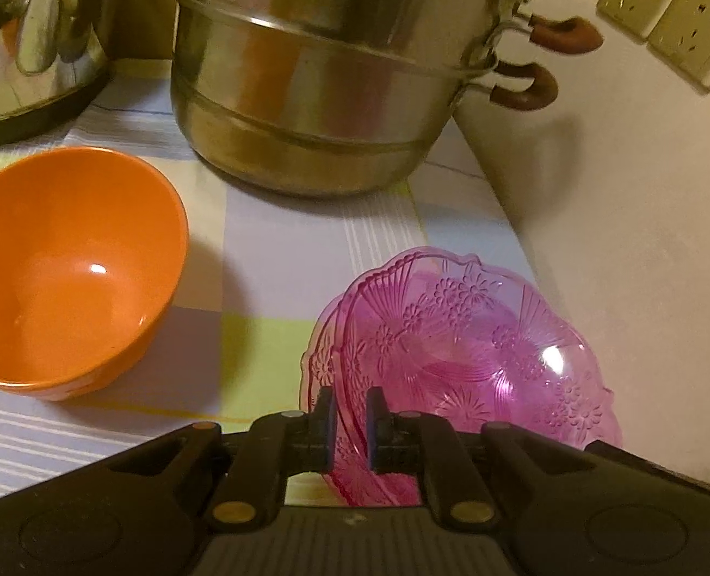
Q1. Is the spot at pixel (531, 393) farther from the camera than the spot at pixel (463, 563), or is it the other way around?
A1. The spot at pixel (531, 393).

Q2. Depth comparison between the spot at pixel (583, 10) and the spot at pixel (211, 38): which is farther?
A2. The spot at pixel (583, 10).

Q3. Work out how far the spot at pixel (211, 38) is from the spot at pixel (583, 10). I need it in centimeters.
A3. ~39.6 cm.

Q4. What's the camera depth reading for the spot at pixel (174, 123) in centimeters?
A4. ~34.8 cm.

Q5. What is the depth value of the spot at pixel (260, 393) in centimeters?
A5. ~23.3 cm.

Q6. please estimate depth for the spot at pixel (349, 235)
I need it in centimeters.
A6. ~33.5 cm.

